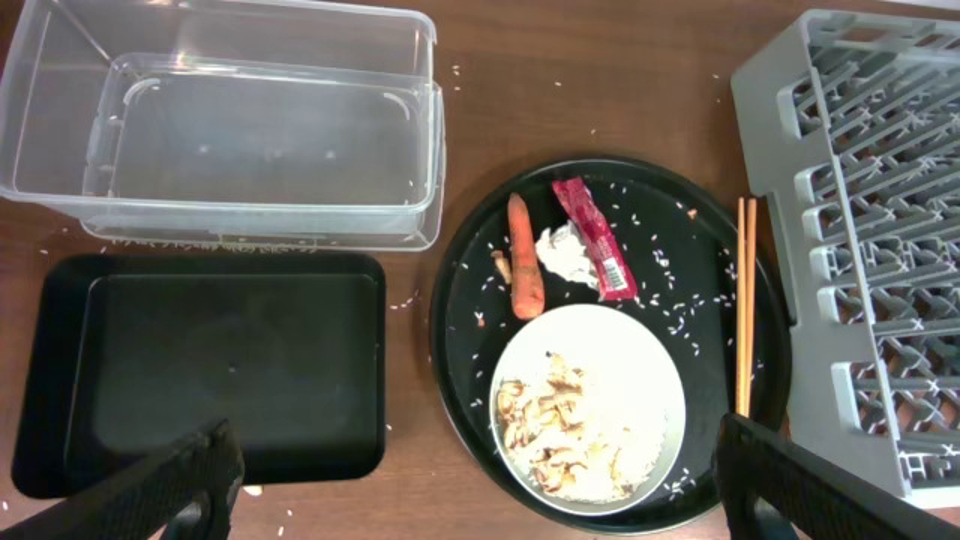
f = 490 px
**Quick sanity check: is the carrot at (528,282) closer than 200 mm to the end effector tips? True or false?**
False

